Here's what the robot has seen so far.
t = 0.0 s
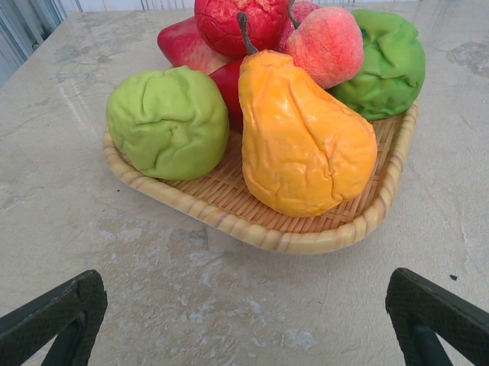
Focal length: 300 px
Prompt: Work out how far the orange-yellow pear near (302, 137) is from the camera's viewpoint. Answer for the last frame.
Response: about 134 millimetres

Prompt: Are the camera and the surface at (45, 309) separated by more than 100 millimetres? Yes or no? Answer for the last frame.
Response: no

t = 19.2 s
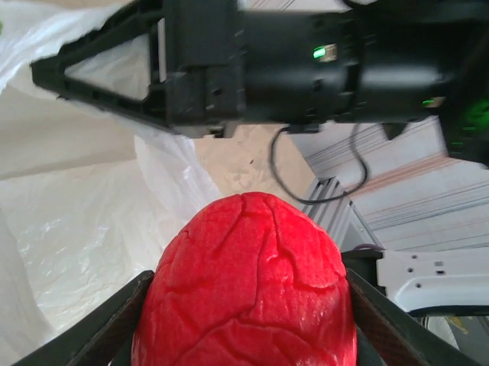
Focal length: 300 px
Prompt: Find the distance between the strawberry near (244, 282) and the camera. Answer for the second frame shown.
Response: about 70 millimetres

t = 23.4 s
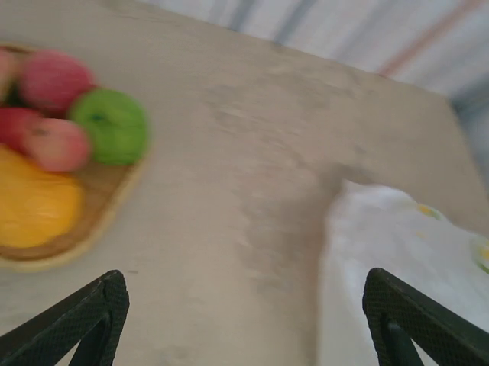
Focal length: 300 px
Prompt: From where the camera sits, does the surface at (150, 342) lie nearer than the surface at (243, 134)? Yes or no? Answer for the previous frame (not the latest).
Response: yes

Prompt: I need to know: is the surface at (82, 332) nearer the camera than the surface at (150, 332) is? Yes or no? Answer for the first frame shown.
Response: yes

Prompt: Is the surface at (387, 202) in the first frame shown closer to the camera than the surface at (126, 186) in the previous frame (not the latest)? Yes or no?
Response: yes

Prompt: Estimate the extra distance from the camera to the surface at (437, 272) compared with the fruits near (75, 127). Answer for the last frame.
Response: about 40 millimetres

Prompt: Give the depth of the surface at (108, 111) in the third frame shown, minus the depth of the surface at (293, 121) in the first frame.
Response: 125 millimetres

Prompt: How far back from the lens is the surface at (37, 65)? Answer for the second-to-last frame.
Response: about 146 millimetres

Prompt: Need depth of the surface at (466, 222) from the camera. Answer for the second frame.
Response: about 598 millimetres

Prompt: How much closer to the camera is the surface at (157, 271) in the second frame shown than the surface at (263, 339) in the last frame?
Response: 243 millimetres

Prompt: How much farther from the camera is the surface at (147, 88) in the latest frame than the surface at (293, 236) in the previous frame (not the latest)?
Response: 296 millimetres

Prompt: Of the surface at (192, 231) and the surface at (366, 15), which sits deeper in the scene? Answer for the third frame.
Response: the surface at (366, 15)

